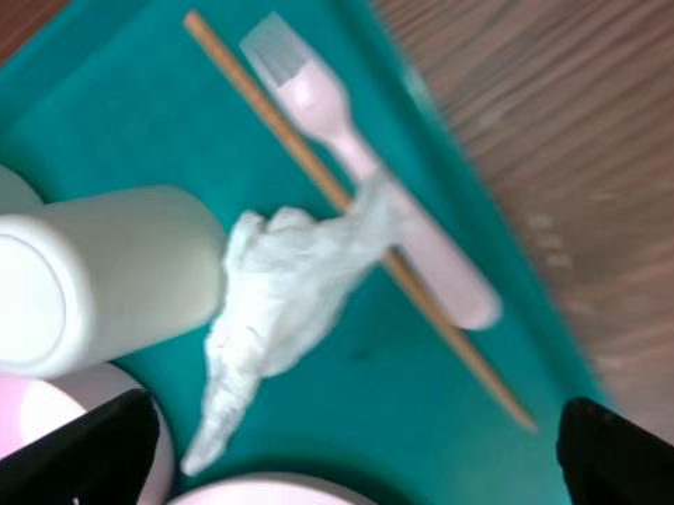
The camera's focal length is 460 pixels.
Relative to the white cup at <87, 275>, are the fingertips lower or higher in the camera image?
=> lower
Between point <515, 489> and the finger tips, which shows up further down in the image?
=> point <515, 489>
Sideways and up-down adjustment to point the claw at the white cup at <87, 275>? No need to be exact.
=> left 0.09 meters / up 0.00 meters
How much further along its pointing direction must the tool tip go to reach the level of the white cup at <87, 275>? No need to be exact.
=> 0.06 meters
